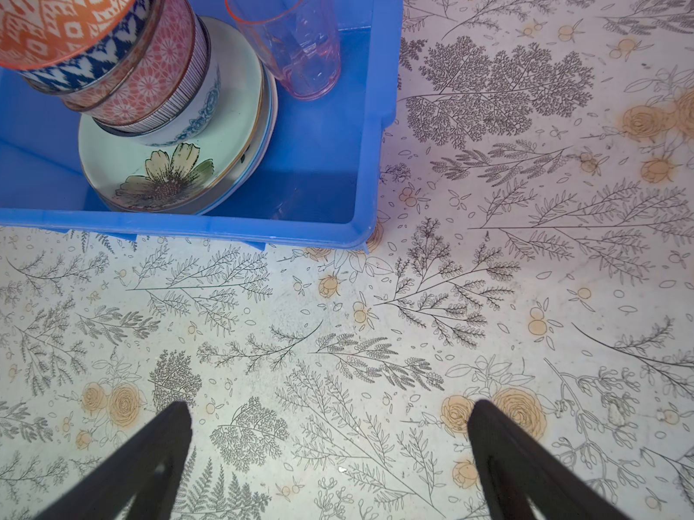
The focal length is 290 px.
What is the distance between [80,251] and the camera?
12.75 inches

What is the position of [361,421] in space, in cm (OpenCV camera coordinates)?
(1.1, 12.7, 25.0)

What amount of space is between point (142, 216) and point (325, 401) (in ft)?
0.655

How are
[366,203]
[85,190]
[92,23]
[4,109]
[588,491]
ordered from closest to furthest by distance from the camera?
1. [588,491]
2. [366,203]
3. [92,23]
4. [4,109]
5. [85,190]

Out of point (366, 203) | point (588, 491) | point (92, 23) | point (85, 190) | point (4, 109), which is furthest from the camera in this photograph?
point (85, 190)

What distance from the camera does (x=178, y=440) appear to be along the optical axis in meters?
0.087

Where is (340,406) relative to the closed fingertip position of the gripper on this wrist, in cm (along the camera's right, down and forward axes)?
(0.0, 6.9, 15.9)

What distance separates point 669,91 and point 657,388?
0.218 m

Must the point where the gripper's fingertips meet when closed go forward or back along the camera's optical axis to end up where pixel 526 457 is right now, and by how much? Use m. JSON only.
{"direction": "back", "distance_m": 0.022}

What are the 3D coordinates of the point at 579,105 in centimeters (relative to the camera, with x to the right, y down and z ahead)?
(19.7, -12.4, 25.8)

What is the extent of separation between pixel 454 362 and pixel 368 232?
14.0 cm

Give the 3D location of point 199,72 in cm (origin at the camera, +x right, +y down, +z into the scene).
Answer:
(-11.3, -13.4, 21.3)

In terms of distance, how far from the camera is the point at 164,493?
0.263 ft

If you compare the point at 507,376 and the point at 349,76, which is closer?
the point at 507,376

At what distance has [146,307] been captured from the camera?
0.299 m

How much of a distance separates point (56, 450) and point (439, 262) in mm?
427

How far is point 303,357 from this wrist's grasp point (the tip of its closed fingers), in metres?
0.177

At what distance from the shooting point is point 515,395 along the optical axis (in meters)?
0.236

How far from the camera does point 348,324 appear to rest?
263 mm

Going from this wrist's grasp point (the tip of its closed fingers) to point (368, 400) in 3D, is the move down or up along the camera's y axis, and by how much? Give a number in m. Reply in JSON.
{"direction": "down", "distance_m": 0.062}

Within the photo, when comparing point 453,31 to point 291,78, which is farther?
point 453,31

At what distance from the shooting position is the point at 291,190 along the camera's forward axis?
0.282m

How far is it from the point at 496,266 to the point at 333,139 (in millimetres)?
182

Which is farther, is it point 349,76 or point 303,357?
point 349,76

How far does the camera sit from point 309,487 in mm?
249

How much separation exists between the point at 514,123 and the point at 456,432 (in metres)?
0.249

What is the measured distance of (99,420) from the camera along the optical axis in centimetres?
28.9
